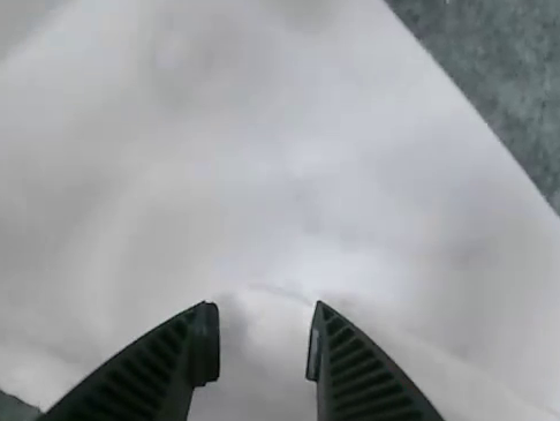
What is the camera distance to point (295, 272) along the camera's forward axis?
5.61 inches

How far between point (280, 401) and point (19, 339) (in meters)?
0.068

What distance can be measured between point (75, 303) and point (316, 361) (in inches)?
2.43

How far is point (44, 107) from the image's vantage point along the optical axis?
13.6 centimetres

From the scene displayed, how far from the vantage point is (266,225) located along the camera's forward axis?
144 millimetres

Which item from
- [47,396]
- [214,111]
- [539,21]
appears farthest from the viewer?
[539,21]

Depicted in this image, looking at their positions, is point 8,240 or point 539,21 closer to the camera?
point 8,240

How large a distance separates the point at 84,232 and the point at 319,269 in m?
0.064

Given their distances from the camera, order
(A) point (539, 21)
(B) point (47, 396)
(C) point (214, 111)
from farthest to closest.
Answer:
(A) point (539, 21), (C) point (214, 111), (B) point (47, 396)

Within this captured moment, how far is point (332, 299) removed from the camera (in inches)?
5.67

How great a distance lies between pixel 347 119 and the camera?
0.501 ft

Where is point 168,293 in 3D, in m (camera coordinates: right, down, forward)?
(-0.029, 0.022, 0.133)

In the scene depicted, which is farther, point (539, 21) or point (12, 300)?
point (539, 21)

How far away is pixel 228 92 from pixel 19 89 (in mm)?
55

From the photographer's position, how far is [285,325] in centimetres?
13.7

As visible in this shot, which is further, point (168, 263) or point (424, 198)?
point (424, 198)

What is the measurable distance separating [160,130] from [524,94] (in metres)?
0.111

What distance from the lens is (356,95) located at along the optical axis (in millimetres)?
154

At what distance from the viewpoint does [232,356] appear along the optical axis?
0.133m

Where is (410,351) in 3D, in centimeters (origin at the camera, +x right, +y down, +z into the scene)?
(3.6, 3.9, 14.5)

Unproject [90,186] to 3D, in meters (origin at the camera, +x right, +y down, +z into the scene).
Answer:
(-0.049, -0.006, 0.133)

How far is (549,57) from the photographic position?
0.550 ft
